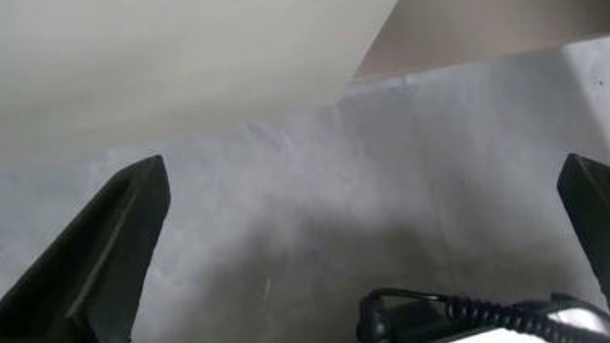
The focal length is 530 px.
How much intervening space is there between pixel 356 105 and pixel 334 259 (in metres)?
0.206

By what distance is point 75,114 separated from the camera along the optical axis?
402 millimetres

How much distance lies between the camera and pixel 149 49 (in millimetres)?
325

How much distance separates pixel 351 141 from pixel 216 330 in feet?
0.975

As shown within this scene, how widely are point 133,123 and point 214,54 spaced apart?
5.48 inches

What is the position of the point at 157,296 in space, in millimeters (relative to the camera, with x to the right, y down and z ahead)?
(-181, 154, 648)

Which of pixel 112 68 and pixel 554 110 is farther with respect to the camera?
pixel 554 110

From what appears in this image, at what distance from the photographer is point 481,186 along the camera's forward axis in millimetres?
715

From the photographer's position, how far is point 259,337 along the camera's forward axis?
25.91 inches

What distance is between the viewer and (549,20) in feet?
2.002

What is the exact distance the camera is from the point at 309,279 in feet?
2.209

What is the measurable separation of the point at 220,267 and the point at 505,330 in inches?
14.06

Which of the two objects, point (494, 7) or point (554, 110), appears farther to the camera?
point (554, 110)

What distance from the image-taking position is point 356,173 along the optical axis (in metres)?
0.698

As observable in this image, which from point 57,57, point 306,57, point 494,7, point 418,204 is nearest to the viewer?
point 57,57

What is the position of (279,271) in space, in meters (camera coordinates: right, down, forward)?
(-0.034, 0.127, 0.671)

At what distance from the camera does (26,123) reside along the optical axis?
15.51 inches

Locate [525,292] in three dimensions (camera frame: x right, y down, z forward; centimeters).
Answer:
(29.8, 16.4, 70.1)

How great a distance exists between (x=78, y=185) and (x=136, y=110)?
26.4cm

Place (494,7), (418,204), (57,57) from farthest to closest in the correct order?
(418,204) > (494,7) > (57,57)

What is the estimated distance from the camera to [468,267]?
0.696m

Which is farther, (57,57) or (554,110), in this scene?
(554,110)

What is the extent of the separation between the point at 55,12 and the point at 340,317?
517 millimetres
